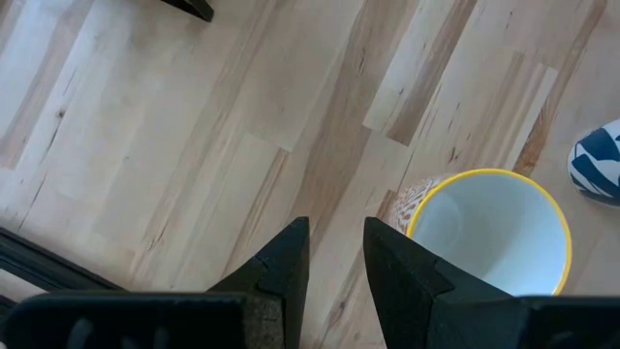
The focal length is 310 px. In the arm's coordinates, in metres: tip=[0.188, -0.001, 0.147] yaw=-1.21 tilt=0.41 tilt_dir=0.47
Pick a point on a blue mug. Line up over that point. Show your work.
Blue mug: pixel (595, 151)
Where the gripper would land: (333, 210)
Gap right in the picture ≈ 0.193 m
Gap up in the picture ≈ 0.045 m
Picture right, in the arm's axes = (cos(yaw), sin(yaw)) = (cos(-1.21), sin(-1.21)) = (0.353, -0.936)
Picture up, in the arm's axes = (-sin(yaw), cos(yaw)) = (0.936, 0.353)
Move = gap right × picture right + gap up × picture up = 0.193 × (0.353, -0.936) + 0.045 × (0.936, 0.353) = (0.110, -0.165) m
New position = tip + move = (0.188, -0.001) + (0.110, -0.165) = (0.298, -0.166) m
Length of the move = √(0.110² + (-0.165)²) = 0.198 m
Lined up already (within 0.02 m)? 0.198 ≥ 0.02, so no
